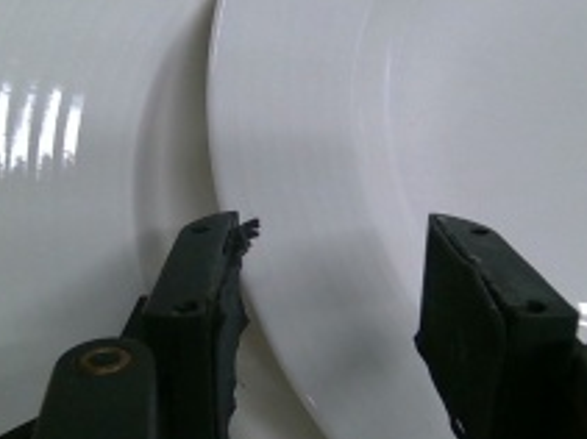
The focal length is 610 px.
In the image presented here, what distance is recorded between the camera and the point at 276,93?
0.117 meters

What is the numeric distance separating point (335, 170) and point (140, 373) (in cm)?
5.3

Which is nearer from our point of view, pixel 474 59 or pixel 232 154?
pixel 232 154

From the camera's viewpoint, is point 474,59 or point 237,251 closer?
point 237,251

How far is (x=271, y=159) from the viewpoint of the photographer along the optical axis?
0.102 metres

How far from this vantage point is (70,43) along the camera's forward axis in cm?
10.8

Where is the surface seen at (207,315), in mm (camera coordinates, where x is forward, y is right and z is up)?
(72, -10, -11)

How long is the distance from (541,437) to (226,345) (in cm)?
4.1

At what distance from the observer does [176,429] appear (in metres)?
0.074

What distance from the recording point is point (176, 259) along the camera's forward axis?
0.084 meters

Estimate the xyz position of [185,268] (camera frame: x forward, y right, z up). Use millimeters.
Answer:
(82, -15, -7)

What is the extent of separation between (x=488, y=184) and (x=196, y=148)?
63mm

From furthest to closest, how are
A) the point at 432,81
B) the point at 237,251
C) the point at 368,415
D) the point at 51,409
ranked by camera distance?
the point at 432,81
the point at 368,415
the point at 237,251
the point at 51,409

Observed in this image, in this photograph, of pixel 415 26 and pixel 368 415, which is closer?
pixel 368 415

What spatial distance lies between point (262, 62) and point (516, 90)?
0.064 metres

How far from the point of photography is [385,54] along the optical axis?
126 millimetres

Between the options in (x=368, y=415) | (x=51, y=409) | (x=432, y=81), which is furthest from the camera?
(x=432, y=81)

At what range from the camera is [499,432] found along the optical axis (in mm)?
72

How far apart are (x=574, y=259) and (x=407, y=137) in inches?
1.89

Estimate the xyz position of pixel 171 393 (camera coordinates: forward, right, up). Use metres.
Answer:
(0.073, -0.015, -0.021)

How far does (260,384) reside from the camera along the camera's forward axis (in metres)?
0.116

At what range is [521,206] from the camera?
134 mm
